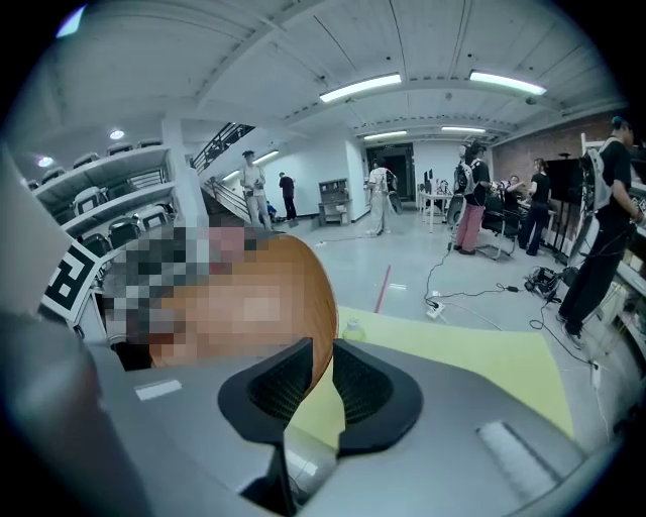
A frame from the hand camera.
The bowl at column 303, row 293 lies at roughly 0.6 feet from the camera.
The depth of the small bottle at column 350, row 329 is 1.1 feet.
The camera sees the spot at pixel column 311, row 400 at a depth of 1.1 feet.
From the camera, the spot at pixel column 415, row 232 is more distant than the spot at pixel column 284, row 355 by 8.9 feet.
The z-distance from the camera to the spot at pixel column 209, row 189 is 16.4 feet.
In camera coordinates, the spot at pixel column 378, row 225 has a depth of 9.8 feet.
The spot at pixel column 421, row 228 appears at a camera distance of 9.8 feet.
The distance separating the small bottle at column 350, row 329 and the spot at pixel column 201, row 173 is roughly 25.0 feet.
